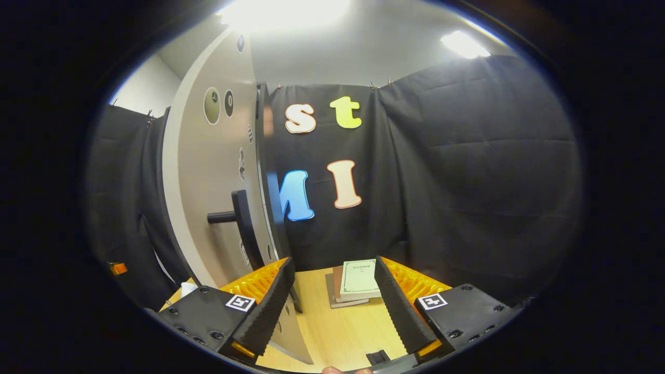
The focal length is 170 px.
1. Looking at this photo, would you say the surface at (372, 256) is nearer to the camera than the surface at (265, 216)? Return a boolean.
false
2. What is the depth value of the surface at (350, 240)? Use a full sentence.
Measured from the camera, the surface at (350, 240) is 92.3 cm away.
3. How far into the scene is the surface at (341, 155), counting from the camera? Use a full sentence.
In this image, the depth of the surface at (341, 155) is roughly 94.7 cm.
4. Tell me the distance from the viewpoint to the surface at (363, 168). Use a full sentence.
The surface at (363, 168) appears at a camera distance of 97.3 cm.
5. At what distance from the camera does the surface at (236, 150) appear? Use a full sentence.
The surface at (236, 150) lies at roughly 22.4 cm from the camera.
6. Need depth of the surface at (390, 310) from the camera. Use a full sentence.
The estimated depth of the surface at (390, 310) from the camera is 8.5 cm.
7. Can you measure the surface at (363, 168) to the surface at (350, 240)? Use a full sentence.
A string stretched from the surface at (363, 168) to the surface at (350, 240) would measure 48.4 cm.
